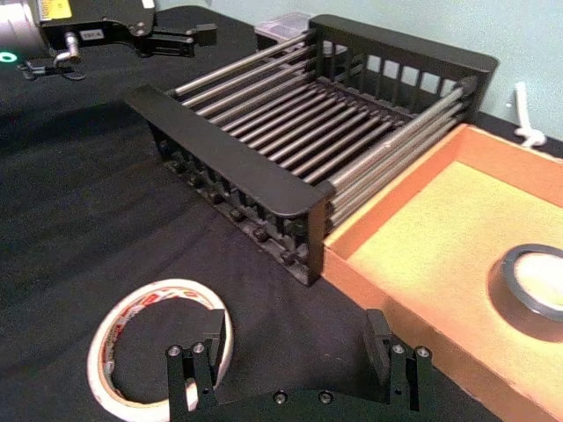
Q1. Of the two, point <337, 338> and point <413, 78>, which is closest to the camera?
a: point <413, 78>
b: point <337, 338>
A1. b: point <337, 338>

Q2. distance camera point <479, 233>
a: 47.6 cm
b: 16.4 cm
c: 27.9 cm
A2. c: 27.9 cm

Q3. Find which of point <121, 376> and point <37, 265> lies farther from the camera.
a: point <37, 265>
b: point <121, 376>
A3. a: point <37, 265>

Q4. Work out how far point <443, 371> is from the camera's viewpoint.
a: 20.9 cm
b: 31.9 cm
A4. a: 20.9 cm

